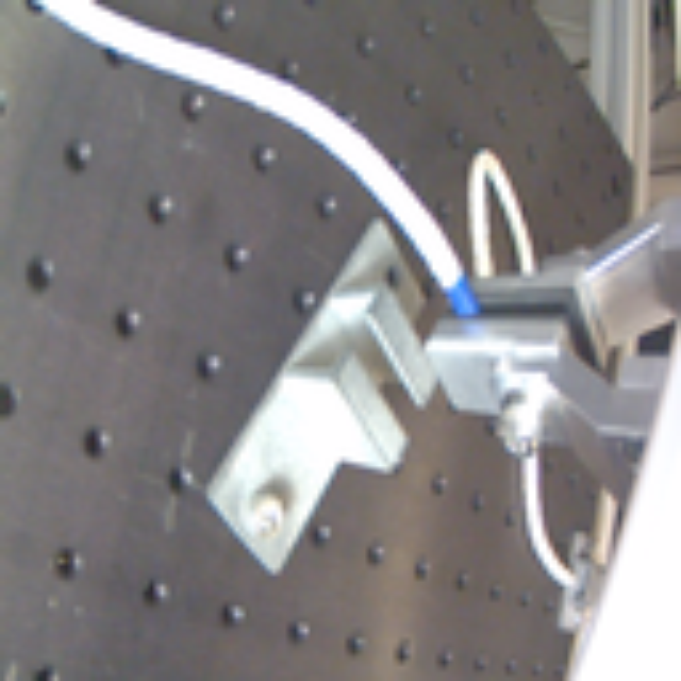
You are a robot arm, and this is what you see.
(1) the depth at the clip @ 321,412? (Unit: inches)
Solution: about 6.2 inches
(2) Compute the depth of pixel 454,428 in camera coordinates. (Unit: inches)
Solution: about 8.3 inches
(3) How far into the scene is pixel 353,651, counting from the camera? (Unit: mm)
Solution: about 180 millimeters
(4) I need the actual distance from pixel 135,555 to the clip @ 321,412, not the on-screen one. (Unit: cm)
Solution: about 6.0 centimeters
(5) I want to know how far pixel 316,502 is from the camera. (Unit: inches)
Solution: about 6.6 inches
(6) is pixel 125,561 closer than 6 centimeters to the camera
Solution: no
